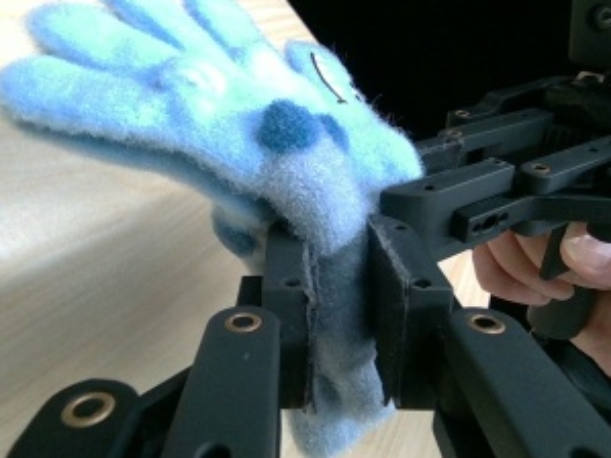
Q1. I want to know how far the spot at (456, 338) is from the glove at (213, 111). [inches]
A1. The distance is about 2.4 inches.

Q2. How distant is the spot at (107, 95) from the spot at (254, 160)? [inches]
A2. It comes to 1.2 inches.

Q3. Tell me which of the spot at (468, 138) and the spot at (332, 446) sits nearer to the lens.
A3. It looks like the spot at (332, 446) is nearer.

